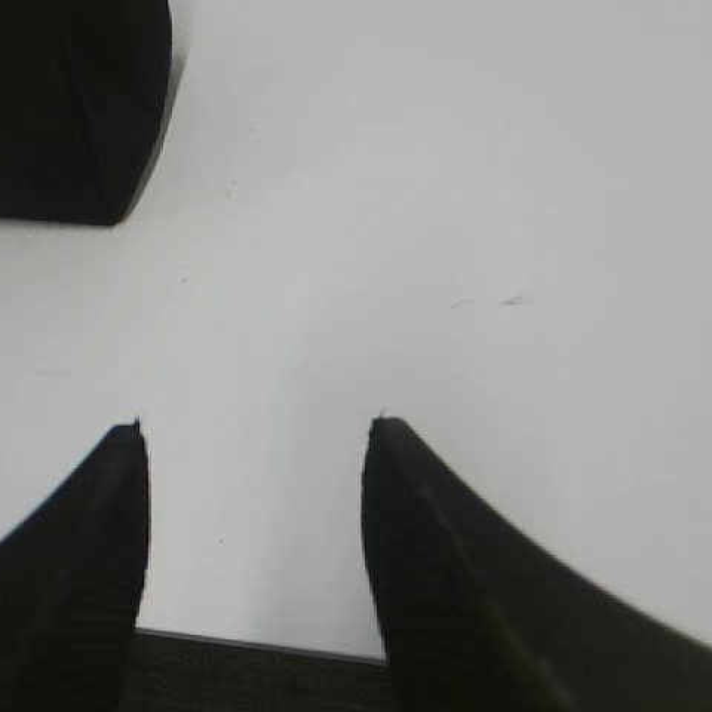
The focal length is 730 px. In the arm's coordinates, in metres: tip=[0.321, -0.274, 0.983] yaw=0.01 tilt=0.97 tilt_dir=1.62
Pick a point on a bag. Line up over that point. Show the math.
Bag: at (40, 120)
Where the gripper would land: (279, 649)
Offset right in the image ~ -0.107 m
Offset up in the image ~ 0.230 m
Image right, in the arm's axes = (cos(yaw), sin(yaw)) = (cos(0.01), sin(0.01)) = (1.000, 0.010)
Image up, in the arm's axes = (-sin(yaw), cos(yaw)) = (-0.010, 1.000)
Move = offset right * image right + offset up * image up = -0.107 * (1.000, 0.010) + 0.230 * (-0.010, 1.000) = (-0.109, 0.229) m
Target = tip + move = (0.321, -0.274) + (-0.109, 0.229) = (0.212, -0.045) m
Distance to move = sqrt((-0.109)**2 + 0.229**2) = 0.254 m
Lined up before moving (within 0.02 m)? 0.254 >= 0.02, so no
